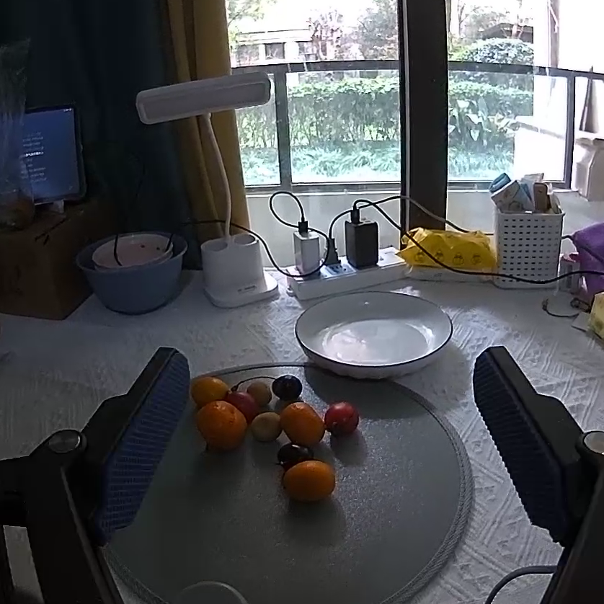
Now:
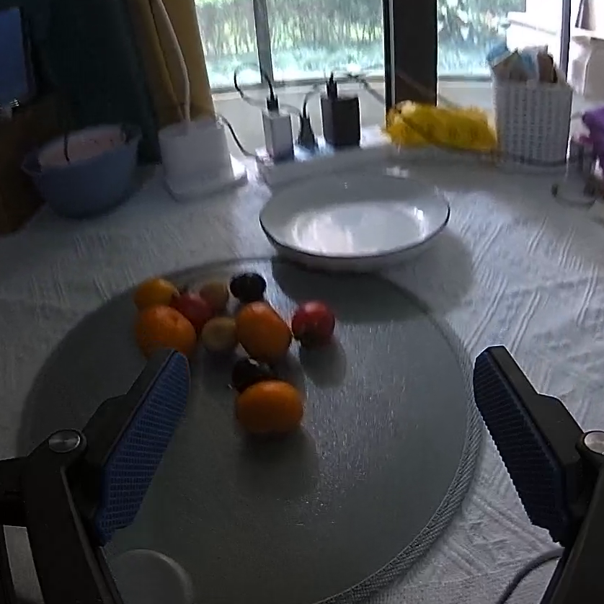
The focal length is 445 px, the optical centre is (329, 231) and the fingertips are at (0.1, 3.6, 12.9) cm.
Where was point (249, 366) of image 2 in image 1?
[292, 449]
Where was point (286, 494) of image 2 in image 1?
[320, 543]
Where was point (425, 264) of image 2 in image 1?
[431, 373]
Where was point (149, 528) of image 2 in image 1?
[213, 567]
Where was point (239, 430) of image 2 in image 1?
[284, 497]
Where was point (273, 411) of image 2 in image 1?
[311, 483]
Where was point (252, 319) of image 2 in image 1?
[293, 414]
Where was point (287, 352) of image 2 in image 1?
[321, 440]
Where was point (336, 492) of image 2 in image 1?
[358, 542]
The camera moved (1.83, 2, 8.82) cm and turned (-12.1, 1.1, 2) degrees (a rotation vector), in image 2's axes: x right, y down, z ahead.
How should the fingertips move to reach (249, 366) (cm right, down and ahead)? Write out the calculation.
Match in image 1: (292, 449)
Lens distortion: noticeable, but triangulation still works here
Without the rotation = (292, 449) rotated by (12.1, -1.1, -2) degrees = (292, 343)
Disparity in x = 292 - 249 = 43 px
Pixels from centre = 292 - 329 = -37 px
Depth = (focal length × move right - pixels from centre × move ahead) / disparity = (445 × 1.83 - (-37) × 8.82) / 43 = (814.35 - (-326.34)) / 43 = 1140.69 / 43 = 26.5 cm
Right of the camera ≈ -5.0 cm
Down from the camera ≈ 8.4 cm
From the fingertips = (right, down, depth) - fingertips = (-5.0, 8.4, 26.5) - (0.1, 3.6, 12.9) = (-5.1, 4.8, 13.6) cm
Between the fingers? no
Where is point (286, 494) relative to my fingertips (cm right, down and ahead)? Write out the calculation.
Match in image 1: (320, 543)
Lens distortion: too large to triangulate
Estimated depth ≈ 20.6 cm
Right of the camera ≈ -2.3 cm
Down from the camera ≈ 14.0 cm
From the fingertips = (right, down, depth) - fingertips = (-2.3, 14.0, 20.6) - (0.1, 3.6, 12.9) = (-2.4, 10.4, 7.7) cm
Between the fingers? no
